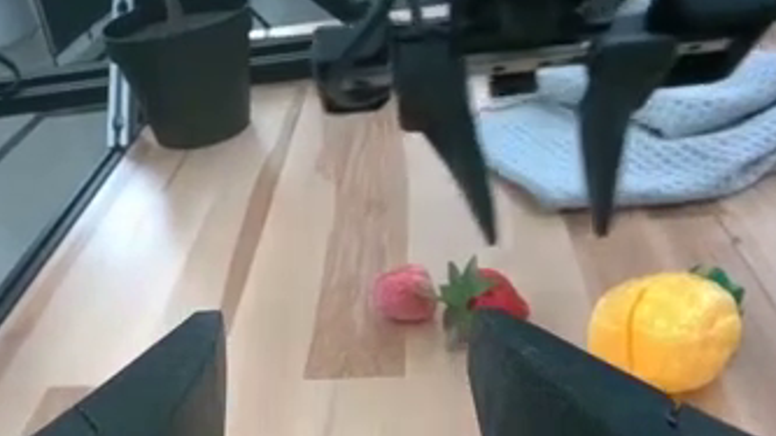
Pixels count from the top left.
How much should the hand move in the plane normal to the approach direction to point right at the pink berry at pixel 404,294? Shift 4.9 cm right and 10.9 cm down.
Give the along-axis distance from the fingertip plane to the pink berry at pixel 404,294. Looks like 22.6 cm.
